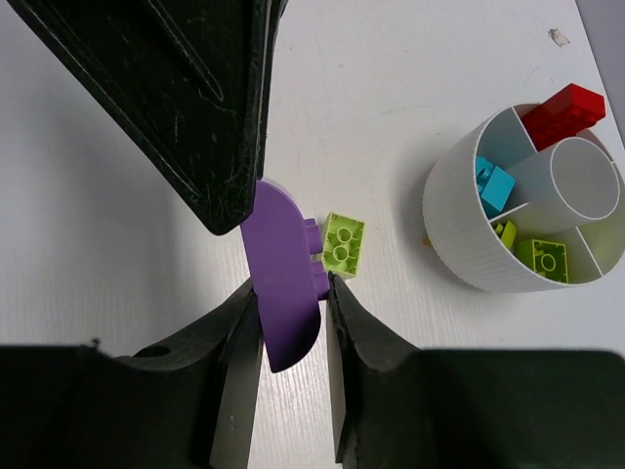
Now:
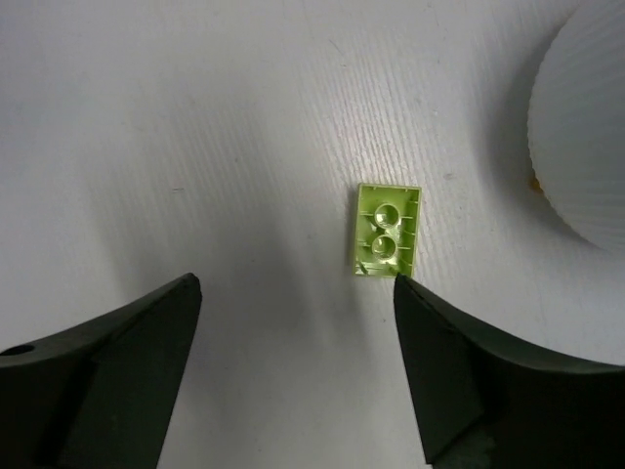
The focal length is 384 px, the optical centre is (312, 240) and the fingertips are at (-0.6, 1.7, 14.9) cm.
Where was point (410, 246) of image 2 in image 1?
[356, 257]
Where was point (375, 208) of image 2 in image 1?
[338, 229]
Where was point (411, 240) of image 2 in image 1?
[357, 254]
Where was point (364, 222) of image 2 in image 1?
[331, 237]
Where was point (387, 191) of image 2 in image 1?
[345, 220]
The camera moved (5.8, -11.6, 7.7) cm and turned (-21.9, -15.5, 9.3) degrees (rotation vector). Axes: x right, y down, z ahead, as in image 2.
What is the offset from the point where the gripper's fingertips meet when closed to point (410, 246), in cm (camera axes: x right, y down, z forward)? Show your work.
In image 1: (356, 257)
Lens distortion: small
With the camera's turn undone = (356, 257) rotated by (21.9, 15.5, -9.3) degrees = (464, 82)
Shift in y = 82 - 246 = -164 px
Pixels from centre = 82 - 240 = -158 px
Depth = (focal length * move down - pixels from centre * move ahead) / shift = (384 * (-11.6) - (-158) * 7.7) / (-164) = (-4454.4 - (-1216.6)) / (-164) = -3237.8 / (-164) = 19.7 cm
Right of the camera = (x - centre x) * depth / focal length = (410 - 312) * 19.7 / 384 = 5.0 cm
Down from the camera = (y - centre y) * depth / focal length = (246 - 240) * 19.7 / 384 = 0.3 cm
Offset = (right, down, depth) - fingertips = (5.0, 0.3, 19.7) - (-0.6, 1.7, 14.9) = (5.6, -1.4, 4.8) cm
Between the fingers? no
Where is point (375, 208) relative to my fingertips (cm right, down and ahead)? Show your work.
In image 1: (338, 229)
Lens distortion: small
With the camera's turn undone = (338, 229) rotated by (21.9, 15.5, -9.3) degrees = (440, 52)
Shift in y = 52 - 208 = -156 px
Pixels from centre = 52 - 240 = -188 px
Depth = (focal length * move down - pixels from centre * move ahead) / shift = (384 * (-11.6) - (-188) * 7.7) / (-156) = (-4454.4 - (-1447.6)) / (-156) = -3006.8 / (-156) = 19.3 cm
Right of the camera = (x - centre x) * depth / focal length = (375 - 312) * 19.3 / 384 = 3.2 cm
Down from the camera = (y - centre y) * depth / focal length = (208 - 240) * 19.3 / 384 = -1.6 cm
Offset = (right, down, depth) - fingertips = (3.2, -1.6, 19.3) - (-0.6, 1.7, 14.9) = (3.8, -3.3, 4.4) cm
Between the fingers? no
